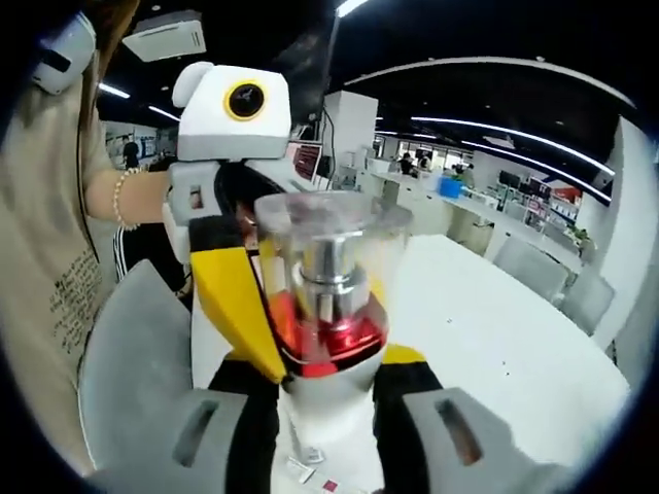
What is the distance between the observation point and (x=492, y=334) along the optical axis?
419 millimetres

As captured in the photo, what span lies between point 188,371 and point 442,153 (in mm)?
6466

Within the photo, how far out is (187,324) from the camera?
38.5 centimetres

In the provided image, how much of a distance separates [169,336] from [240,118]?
1.278 feet

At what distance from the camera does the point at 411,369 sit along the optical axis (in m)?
0.075

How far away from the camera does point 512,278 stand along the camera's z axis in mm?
699

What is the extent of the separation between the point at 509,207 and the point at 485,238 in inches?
37.77

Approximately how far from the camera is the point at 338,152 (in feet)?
14.095

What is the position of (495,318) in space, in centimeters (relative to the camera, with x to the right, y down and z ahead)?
(50.4, 21.7, 47.7)

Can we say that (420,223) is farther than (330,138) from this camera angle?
No

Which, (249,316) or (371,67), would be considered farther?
(371,67)

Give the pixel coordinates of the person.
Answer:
(51,247)

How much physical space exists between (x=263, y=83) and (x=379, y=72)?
413.9 centimetres

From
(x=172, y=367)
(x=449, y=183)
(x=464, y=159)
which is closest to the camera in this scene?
(x=172, y=367)

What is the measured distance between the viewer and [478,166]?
181.11 inches

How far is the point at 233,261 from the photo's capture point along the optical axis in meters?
0.071

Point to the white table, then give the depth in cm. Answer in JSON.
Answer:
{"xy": [494, 340], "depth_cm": 40.0}

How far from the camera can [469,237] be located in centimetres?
305.3

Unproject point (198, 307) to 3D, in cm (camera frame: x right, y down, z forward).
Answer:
(-31.2, 14.7, 44.0)
